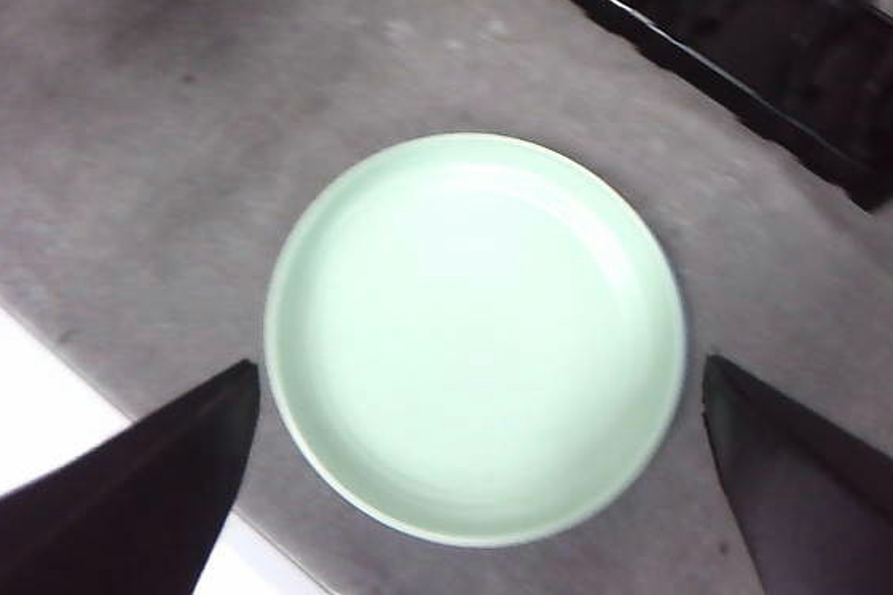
Edge to edge, the green plate spans 20.7 cm.
